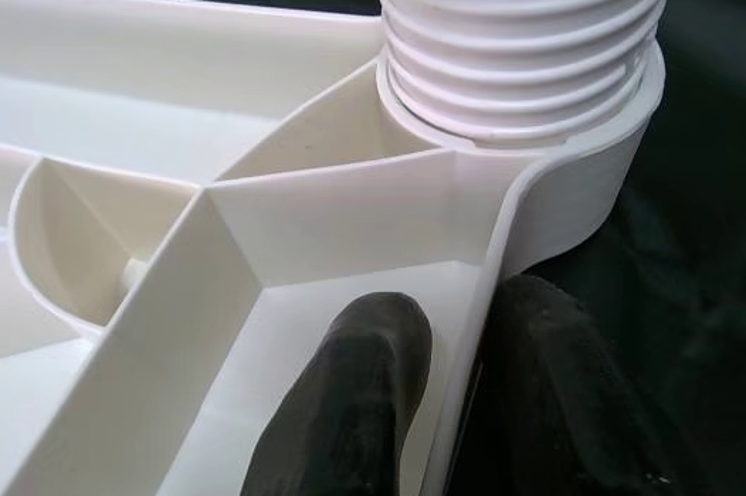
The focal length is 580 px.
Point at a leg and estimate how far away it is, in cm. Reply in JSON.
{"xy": [524, 26], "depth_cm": 8.9}
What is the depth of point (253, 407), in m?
0.122
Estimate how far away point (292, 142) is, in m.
0.134
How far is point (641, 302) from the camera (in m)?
0.120
